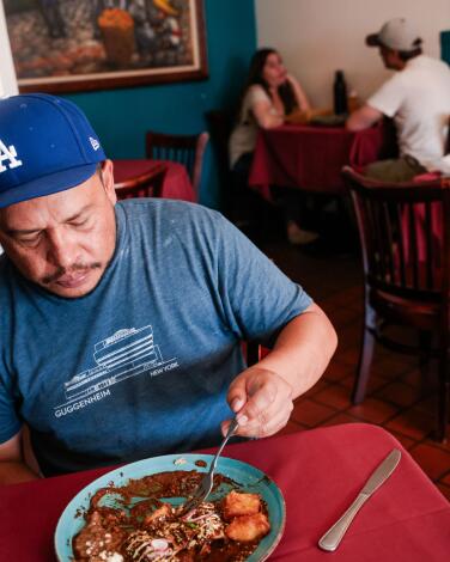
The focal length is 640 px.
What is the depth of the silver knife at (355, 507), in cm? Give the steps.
Edge pixels: (401, 451), (322, 550)
True span across the line of sight ≈ 16.1 cm
Span in the image = √((401 − 322)² + (550 − 451)²) = 127 px
Depth = focal length × true span / span in the image = 640 × 16.1 / 127 = 81.1 cm
